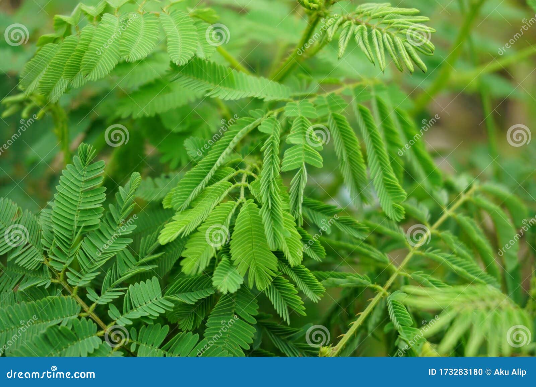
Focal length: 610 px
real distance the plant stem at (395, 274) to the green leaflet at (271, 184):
6.6 centimetres.
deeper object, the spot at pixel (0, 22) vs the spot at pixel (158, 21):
The spot at pixel (0, 22).
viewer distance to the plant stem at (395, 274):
23.5 centimetres.
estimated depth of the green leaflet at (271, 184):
20.6 centimetres.
